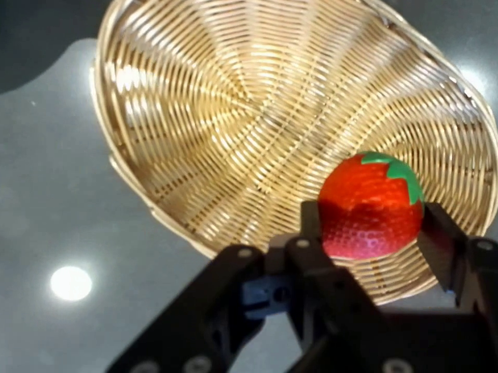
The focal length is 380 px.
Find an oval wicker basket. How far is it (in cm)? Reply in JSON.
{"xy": [249, 88], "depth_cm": 23.7}
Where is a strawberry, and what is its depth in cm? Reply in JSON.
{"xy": [371, 195], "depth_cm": 15.0}
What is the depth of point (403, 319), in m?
0.093
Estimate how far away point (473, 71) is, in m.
0.252
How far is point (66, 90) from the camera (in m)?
0.236
